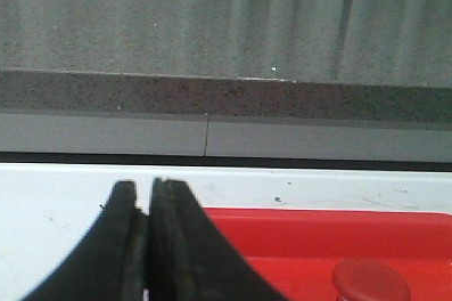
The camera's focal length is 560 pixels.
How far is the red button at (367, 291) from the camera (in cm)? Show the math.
Physical size ~ 3.5 cm
Opposite edges: (338, 291), (409, 291)
Apparent size = 409 - 338 = 71 px
Depth = focal length * physical size / apparent size = 560 * 3.5 / 71 = 27.6 cm
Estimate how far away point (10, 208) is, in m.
0.472
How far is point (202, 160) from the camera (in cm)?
57.3
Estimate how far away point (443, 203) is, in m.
0.525
